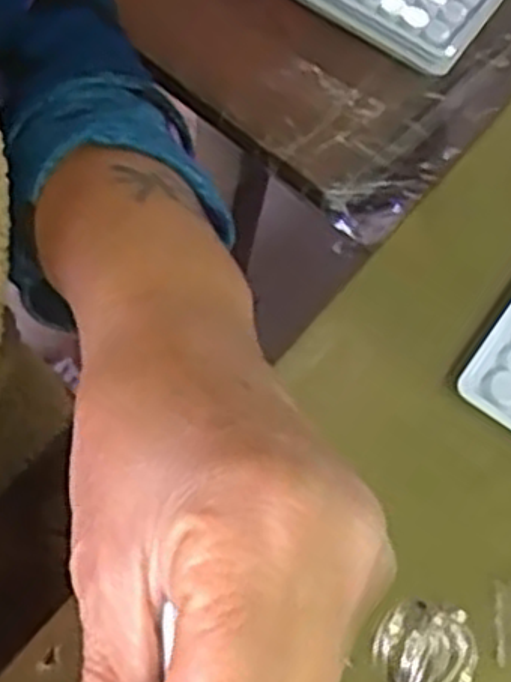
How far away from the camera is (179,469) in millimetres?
204

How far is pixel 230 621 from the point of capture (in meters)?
0.184

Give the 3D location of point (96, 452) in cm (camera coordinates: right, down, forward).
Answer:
(-3.6, 2.5, 22.4)

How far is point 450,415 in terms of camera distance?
13.24 inches

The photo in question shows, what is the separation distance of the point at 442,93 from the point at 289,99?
0.070 meters

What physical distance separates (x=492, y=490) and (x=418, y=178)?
14.8 centimetres

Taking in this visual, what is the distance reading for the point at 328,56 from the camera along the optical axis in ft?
1.456

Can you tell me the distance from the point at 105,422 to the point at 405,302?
0.155 meters

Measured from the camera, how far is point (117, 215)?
27.4 cm

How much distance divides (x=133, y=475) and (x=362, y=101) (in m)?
0.272

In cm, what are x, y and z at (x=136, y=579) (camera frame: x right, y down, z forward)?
(-2.5, 5.0, 21.3)

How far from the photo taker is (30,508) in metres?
0.434

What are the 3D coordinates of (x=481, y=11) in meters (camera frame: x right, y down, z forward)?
(0.105, -0.153, 0.440)

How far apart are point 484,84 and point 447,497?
204 mm

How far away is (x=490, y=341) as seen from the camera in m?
0.345

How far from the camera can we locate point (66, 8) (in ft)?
1.148

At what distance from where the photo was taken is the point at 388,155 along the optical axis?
42.3cm
